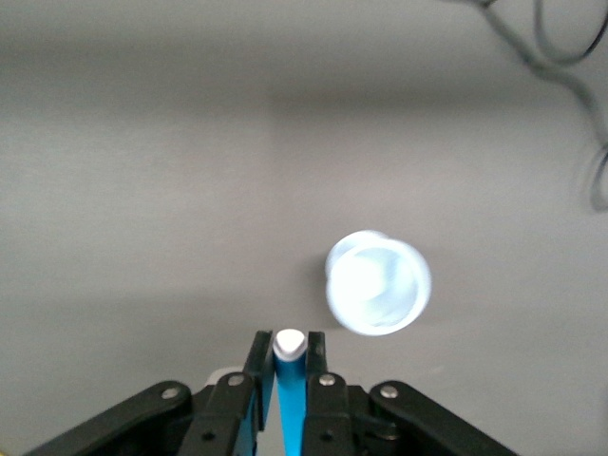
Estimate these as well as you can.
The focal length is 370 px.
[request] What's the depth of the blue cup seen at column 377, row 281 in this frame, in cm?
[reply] ~43.1 cm
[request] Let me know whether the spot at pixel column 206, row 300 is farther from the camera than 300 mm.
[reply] yes
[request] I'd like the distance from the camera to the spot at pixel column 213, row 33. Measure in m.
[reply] ~0.424 m
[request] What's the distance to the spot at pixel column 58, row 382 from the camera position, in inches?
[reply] ~17.7 in
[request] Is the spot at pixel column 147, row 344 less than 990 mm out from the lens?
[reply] yes
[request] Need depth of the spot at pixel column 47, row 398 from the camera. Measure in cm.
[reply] ~45.1 cm
